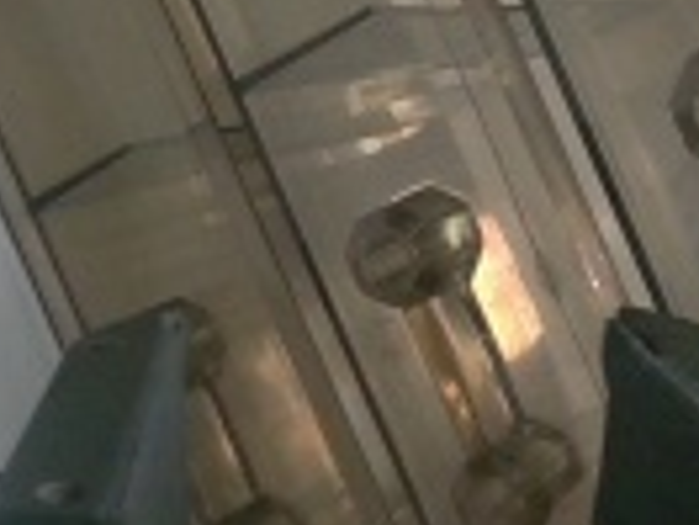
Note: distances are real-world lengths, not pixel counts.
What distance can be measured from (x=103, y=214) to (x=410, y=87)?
1.66 inches

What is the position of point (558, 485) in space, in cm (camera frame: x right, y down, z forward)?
(2.0, 2.2, 11.2)

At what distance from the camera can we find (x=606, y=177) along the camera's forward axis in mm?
108

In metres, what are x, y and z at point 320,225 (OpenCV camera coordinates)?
(-0.003, -0.004, 0.123)

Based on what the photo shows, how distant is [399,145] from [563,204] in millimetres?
18

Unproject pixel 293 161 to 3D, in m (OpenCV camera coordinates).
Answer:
(-0.006, -0.011, 0.123)

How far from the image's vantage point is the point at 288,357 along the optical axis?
0.419 feet

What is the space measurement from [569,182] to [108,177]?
5.5 cm

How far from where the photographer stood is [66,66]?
0.135 metres

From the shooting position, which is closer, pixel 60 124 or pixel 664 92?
pixel 664 92

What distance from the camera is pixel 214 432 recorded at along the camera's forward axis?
0.435ft

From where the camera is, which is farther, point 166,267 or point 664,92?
point 166,267

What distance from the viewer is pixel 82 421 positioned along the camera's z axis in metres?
0.085

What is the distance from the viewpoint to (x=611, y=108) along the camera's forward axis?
4.21 inches

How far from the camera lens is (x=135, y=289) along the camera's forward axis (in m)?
0.136

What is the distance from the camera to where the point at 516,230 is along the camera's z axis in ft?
0.371

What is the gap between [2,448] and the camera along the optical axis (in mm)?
129

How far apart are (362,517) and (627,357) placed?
49 millimetres

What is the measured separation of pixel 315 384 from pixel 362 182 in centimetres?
2.3

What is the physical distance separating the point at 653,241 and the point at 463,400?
0.025m
